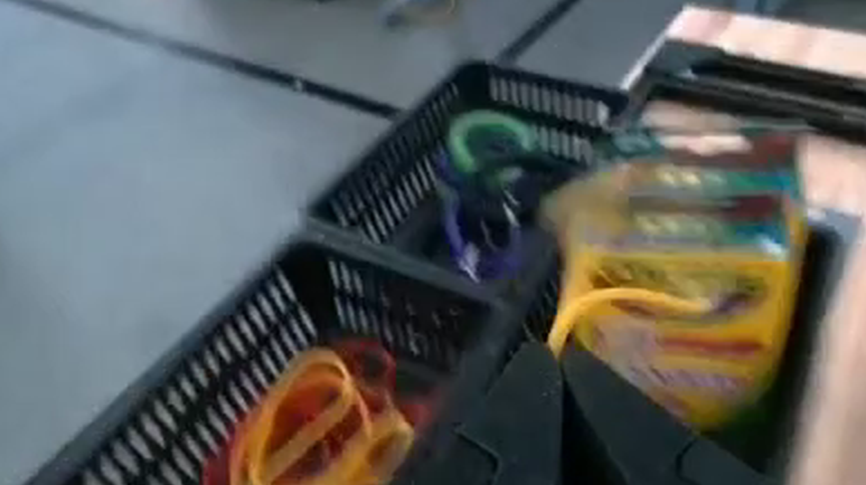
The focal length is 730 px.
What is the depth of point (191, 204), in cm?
202.0
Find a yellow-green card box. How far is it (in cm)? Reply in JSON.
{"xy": [690, 276], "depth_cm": 24.2}
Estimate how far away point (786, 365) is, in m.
0.273
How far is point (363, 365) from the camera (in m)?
0.324
